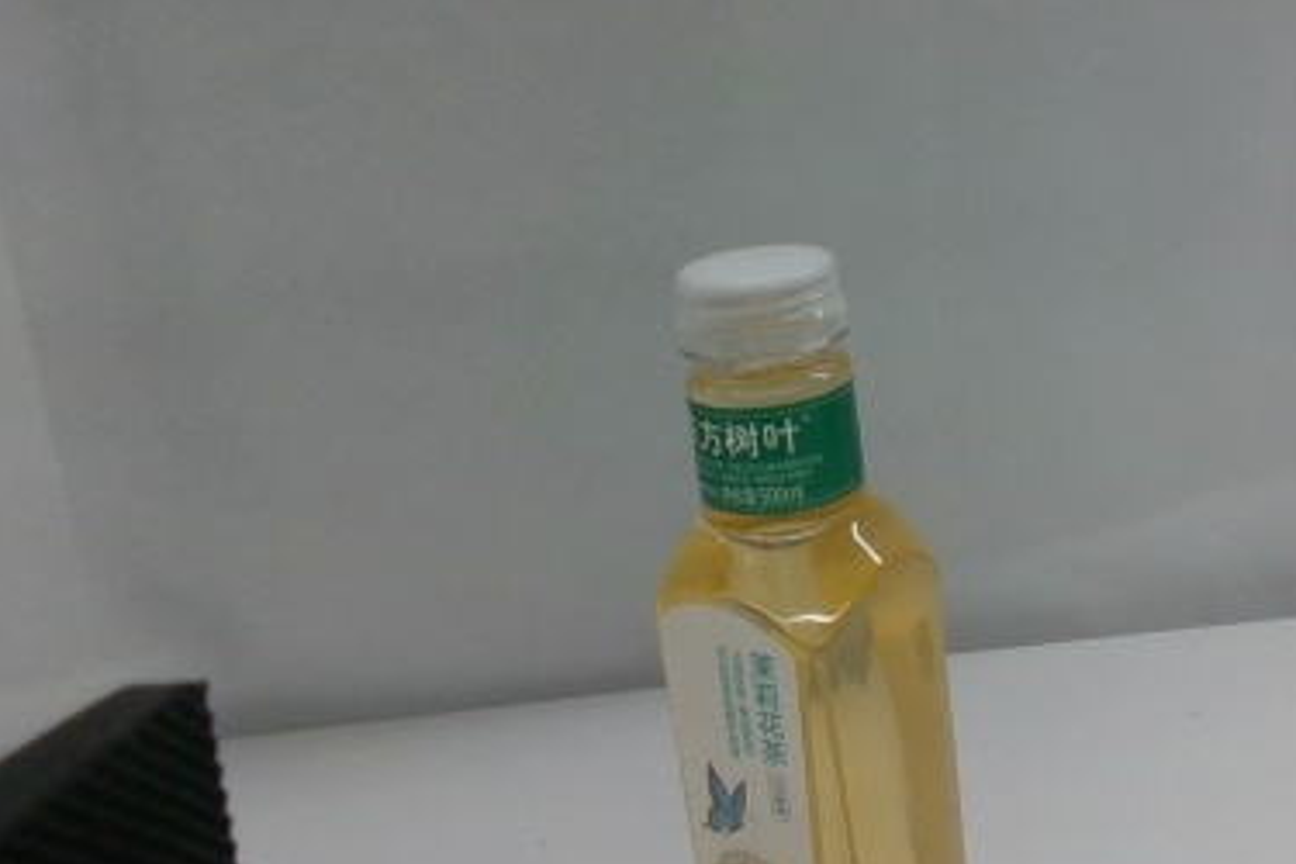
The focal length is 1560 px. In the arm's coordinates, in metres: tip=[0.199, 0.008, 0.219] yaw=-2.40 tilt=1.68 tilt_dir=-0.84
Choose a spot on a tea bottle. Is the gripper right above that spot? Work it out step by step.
Tea bottle: pixel (796, 744)
Where the gripper would land: below the image
Offset right in the image: about -0.023 m
Offset up in the image: about 0.222 m
Image right, in the arm's axes = (cos(yaw), sin(yaw)) = (cos(-2.40), sin(-2.40)) = (-0.737, -0.675)
Image up, in the arm's axes = (-sin(yaw), cos(yaw)) = (0.675, -0.737)
Move = offset right * image right + offset up * image up = -0.023 * (-0.737, -0.675) + 0.222 * (0.675, -0.737) = (0.167, -0.148) m
Target = tip + move = (0.199, 0.008) + (0.167, -0.148) = (0.366, -0.140) m
Distance to move = sqrt(0.167^2 + (-0.148)^2) = 0.223 m
Lined up (within 0.02 m)? 0.223 >= 0.02, so no
